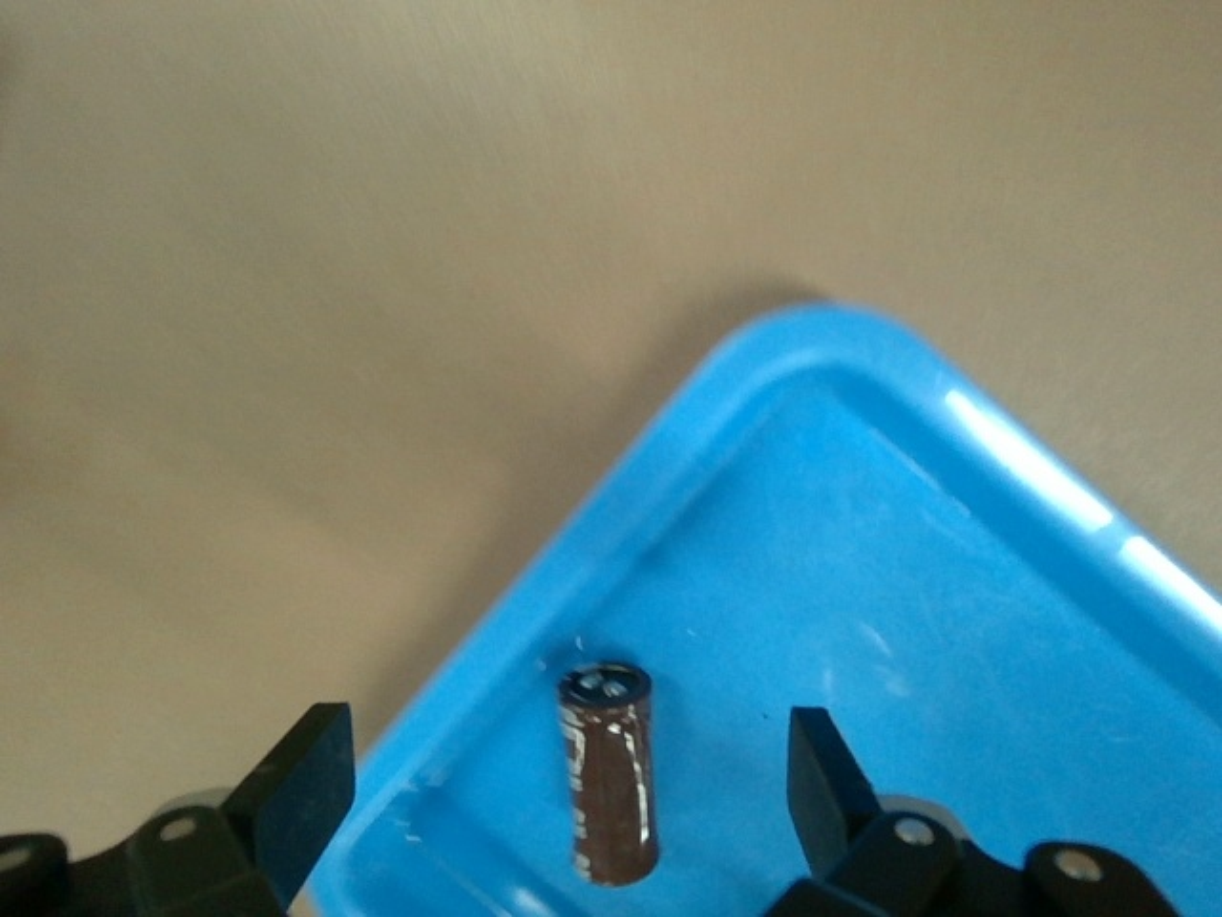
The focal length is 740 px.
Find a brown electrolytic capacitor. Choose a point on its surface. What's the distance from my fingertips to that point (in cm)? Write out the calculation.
Where the fingertips would meet: at (570, 746), depth ≈ 16.4 cm
Brown electrolytic capacitor: at (613, 776), depth ≈ 21.6 cm
Ahead = object depth - fingertip depth = 21.6 - 16.4 = 5.2 cm
Right of the fingertips ≈ 0.9 cm
Down from the fingertips ≈ 2.8 cm
Total distance = √(ahead² + right² + down²) = √(5.2² + 0.9² + 2.8²) = 6.0 cm
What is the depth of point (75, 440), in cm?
25.5
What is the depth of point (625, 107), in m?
0.204
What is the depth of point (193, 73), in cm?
22.1
